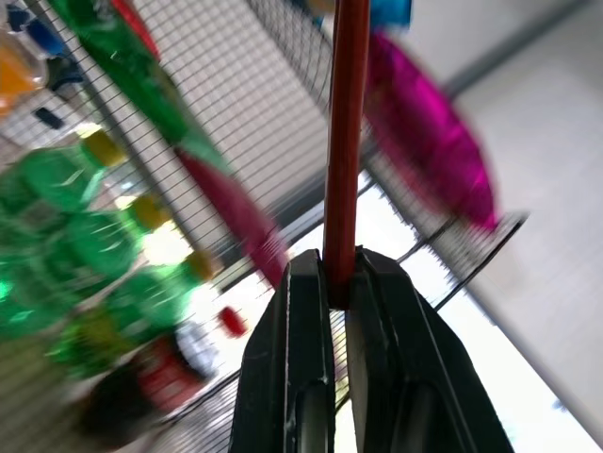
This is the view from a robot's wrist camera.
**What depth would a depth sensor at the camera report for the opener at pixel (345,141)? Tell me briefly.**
From where the picture was taken, the opener at pixel (345,141) is about 3.2 inches away.

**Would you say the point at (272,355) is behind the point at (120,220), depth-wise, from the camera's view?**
No

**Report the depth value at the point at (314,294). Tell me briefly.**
Looking through the camera, the point at (314,294) is about 2.9 inches away.

